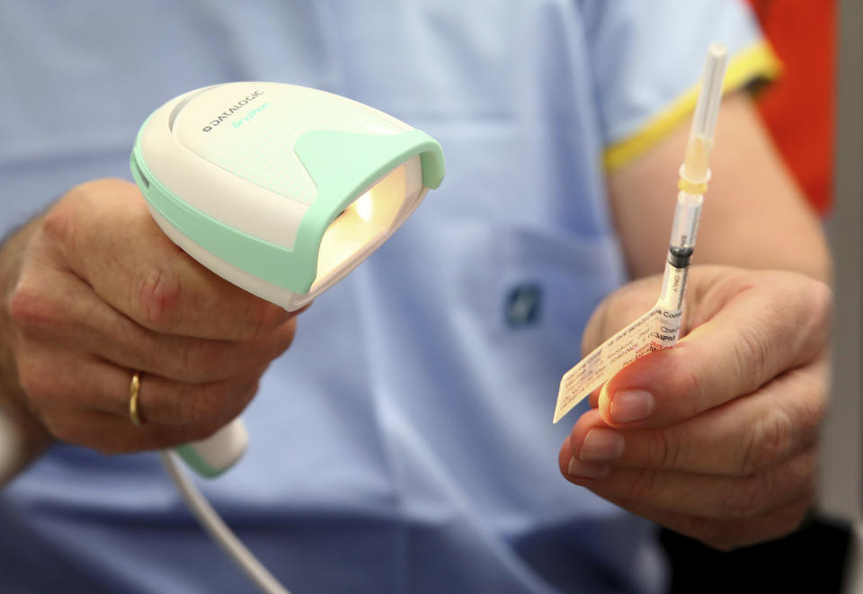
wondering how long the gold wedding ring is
22 mm

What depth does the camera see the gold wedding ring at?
504 mm

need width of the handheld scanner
83 mm

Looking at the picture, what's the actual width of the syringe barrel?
9 mm

